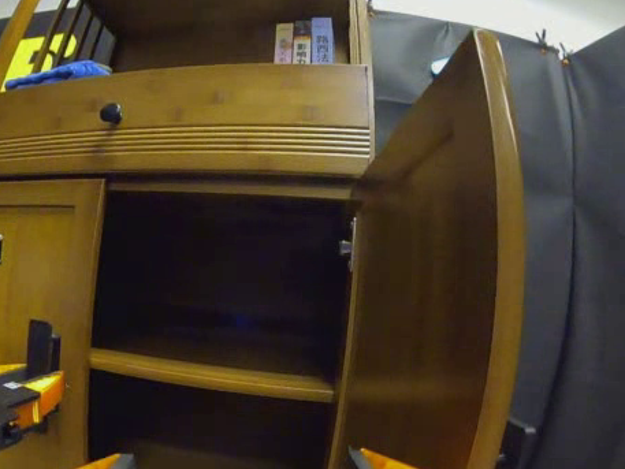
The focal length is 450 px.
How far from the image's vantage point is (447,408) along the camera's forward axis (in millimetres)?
150

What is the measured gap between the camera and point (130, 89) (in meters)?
0.473

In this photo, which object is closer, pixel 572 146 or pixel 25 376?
pixel 25 376

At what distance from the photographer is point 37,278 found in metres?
0.433

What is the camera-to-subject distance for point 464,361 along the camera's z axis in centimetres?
14.5

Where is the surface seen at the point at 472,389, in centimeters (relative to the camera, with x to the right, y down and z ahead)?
(5.6, 5.7, 13.2)

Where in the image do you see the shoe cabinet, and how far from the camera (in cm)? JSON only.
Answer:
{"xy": [182, 127], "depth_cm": 45.5}

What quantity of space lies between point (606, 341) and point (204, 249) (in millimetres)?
898

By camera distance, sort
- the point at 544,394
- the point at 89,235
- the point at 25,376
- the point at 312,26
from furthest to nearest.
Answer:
1. the point at 544,394
2. the point at 312,26
3. the point at 89,235
4. the point at 25,376

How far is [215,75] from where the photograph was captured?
470mm

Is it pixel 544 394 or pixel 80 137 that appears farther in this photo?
pixel 544 394

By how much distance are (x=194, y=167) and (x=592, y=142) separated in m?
1.003

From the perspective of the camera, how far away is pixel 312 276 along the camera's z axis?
2.559 ft

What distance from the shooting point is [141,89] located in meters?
0.472

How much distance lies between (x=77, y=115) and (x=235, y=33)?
1.962 feet

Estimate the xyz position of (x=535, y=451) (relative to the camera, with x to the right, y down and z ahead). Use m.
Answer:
(0.605, 0.608, 0.896)

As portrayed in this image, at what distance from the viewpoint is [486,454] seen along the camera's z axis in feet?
0.390

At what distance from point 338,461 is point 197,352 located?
25.8cm
